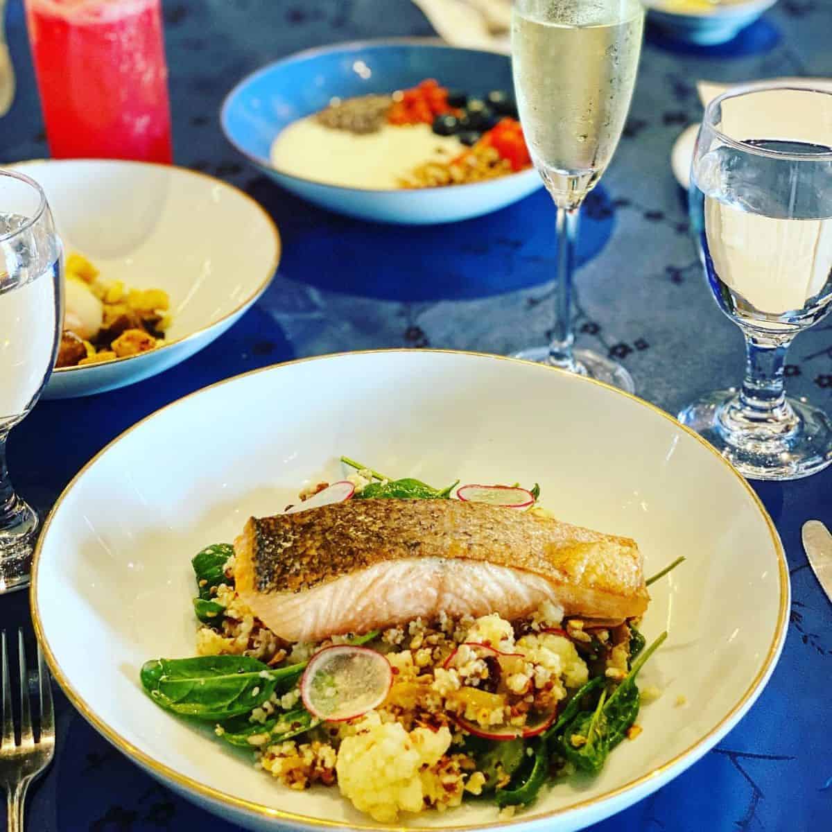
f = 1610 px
The length of the sliced radish at (508, 729) is what?
Answer: Approximately 3.0 cm
Which is closer to the camera if you compare the glass stem at (564, 290) and the blue bowl at (367, 78)?
Answer: The glass stem
In the real world, how wide is the cauliflower floret at (387, 767)?
Answer: Approximately 3.4 cm
